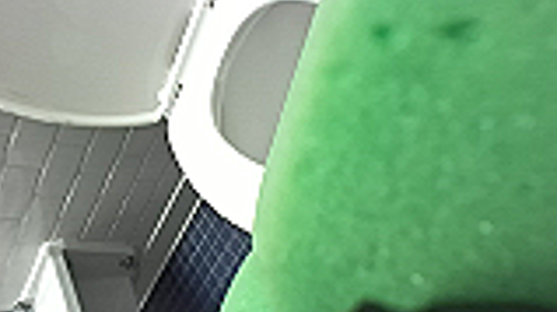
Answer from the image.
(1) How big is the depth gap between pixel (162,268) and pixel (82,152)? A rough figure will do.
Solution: 42 centimetres
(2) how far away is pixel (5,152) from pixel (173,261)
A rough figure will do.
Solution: 67 centimetres
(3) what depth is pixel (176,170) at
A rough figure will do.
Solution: 100 centimetres
